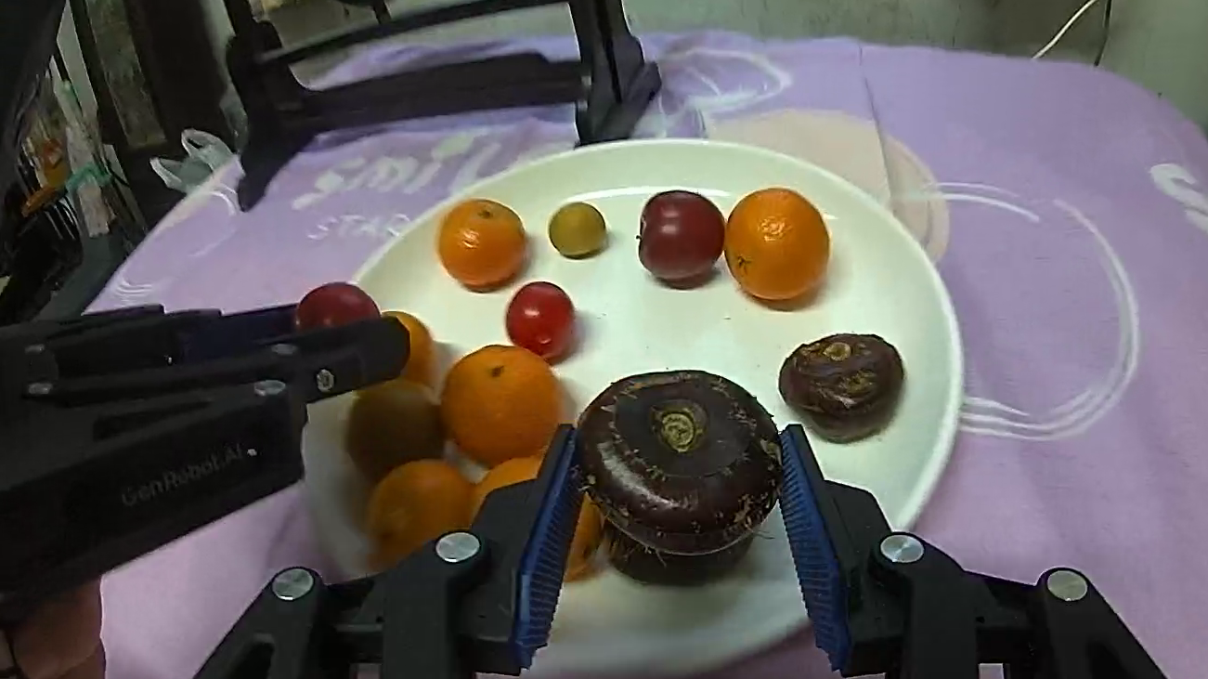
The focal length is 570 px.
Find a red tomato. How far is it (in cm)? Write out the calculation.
Position in the image: (541, 313)
Opposite edges: (510, 303), (573, 332)
Apparent span = √((573 − 510)² + (332 − 303)²) = 69 px
Actual span ≈ 2.8 cm
Distance from the camera = focal length × actual span ÷ apparent span = 570 × 2.8 ÷ 69 = 23.1 cm
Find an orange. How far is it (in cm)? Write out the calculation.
Position in the image: (773, 229)
Opposite edges: (777, 188), (777, 301)
Apparent span = 301 − 188 = 113 px
Actual span ≈ 4.5 cm
Distance from the camera = focal length × actual span ÷ apparent span = 570 × 4.5 ÷ 113 = 22.7 cm
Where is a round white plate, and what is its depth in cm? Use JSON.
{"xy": [614, 623], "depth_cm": 14.4}
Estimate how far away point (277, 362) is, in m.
0.099
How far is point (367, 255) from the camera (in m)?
0.299
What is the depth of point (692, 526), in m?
0.097
